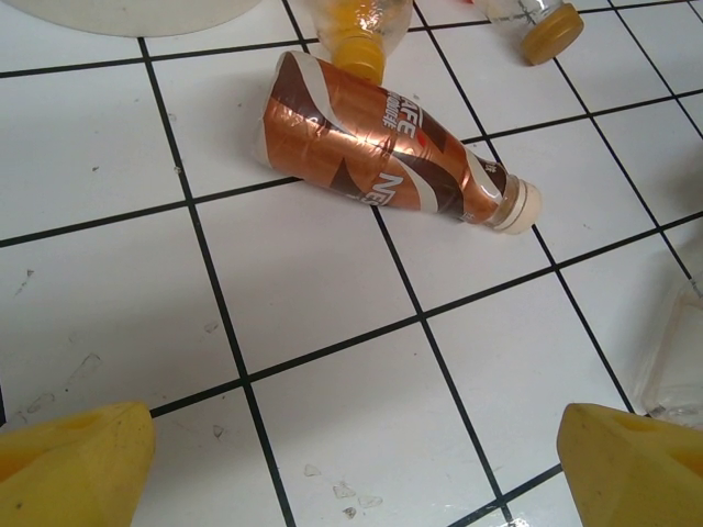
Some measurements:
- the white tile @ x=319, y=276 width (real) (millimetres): 94
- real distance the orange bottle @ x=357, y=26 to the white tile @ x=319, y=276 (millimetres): 149
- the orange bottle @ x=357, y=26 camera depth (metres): 0.254
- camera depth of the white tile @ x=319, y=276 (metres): 0.237
